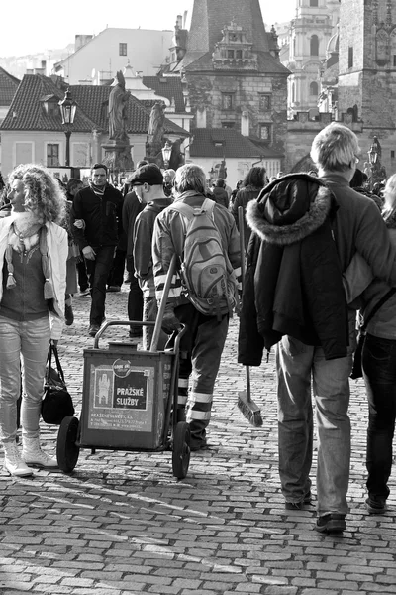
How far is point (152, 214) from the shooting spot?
33.8 feet

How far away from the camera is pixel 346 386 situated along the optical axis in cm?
658

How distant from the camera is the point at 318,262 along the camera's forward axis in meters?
6.45

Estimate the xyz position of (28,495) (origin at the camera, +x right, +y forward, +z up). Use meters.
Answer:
(-0.94, 7.19, -1.09)

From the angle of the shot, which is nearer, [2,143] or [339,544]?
[339,544]

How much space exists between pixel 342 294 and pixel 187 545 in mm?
1445

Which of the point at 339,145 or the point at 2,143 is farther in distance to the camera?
the point at 2,143

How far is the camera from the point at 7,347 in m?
7.60

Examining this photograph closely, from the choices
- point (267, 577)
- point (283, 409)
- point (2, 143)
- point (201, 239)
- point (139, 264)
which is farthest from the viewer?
point (2, 143)

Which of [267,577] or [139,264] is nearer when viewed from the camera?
[267,577]

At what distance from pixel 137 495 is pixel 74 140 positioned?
61.7 meters

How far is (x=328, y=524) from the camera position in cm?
641

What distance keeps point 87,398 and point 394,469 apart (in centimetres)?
192

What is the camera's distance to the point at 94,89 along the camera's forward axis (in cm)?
7250

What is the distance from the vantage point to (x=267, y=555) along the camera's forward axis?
19.9ft

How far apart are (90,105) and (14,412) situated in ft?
213

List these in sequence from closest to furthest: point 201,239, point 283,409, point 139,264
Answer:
point 283,409, point 201,239, point 139,264

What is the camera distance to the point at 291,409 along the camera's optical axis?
6.84m

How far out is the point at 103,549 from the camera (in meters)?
6.13

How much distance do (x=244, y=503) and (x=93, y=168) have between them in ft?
27.2

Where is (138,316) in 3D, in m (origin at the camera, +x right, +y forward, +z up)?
(-0.64, 13.97, -0.21)

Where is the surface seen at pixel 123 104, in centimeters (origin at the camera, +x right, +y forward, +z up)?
(-214, 3728, 551)

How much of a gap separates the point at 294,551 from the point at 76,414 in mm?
3755
